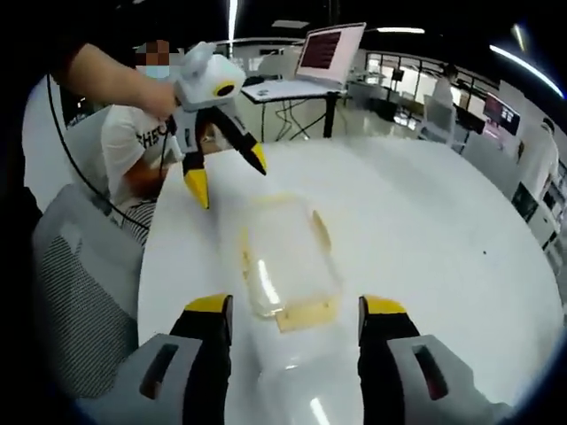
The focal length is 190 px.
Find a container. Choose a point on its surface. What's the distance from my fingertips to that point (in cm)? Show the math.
Where the fingertips would meet: pixel (306, 292), depth ≈ 12.8 cm
Container: pixel (288, 261), depth ≈ 23.0 cm
Ahead = object depth - fingertip depth = 23.0 - 12.8 = 10.2 cm
Right of the fingertips ≈ -1.4 cm
Down from the fingertips ≈ 0.2 cm
Total distance = √(ahead² + right² + down²) = √(10.2² + (-1.4)² + 0.2²) = 10.3 cm
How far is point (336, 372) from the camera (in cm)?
13.4
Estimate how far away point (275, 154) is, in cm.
43.6
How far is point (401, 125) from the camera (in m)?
3.510
